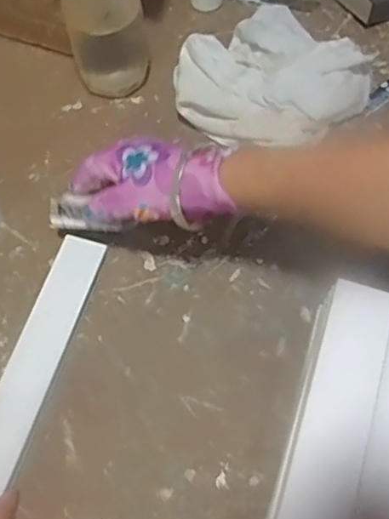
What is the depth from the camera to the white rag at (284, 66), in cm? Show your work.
Edges: (172, 75), (371, 75)
Actual span parallel to the image plane ≈ 20.2 cm
Span in the image = 371 − 172 = 199 px
Focal length ≈ 550 px
Depth = focal length × actual span ÷ span in the image = 550 × 20.2 ÷ 199 = 55.8 cm
